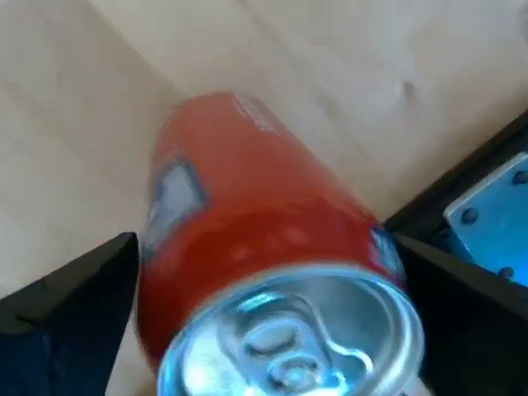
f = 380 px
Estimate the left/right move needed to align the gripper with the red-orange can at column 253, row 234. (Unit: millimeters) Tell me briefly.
Best guess: 6 millimetres to the left.
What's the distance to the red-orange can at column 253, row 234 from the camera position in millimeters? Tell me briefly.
About 74 millimetres.
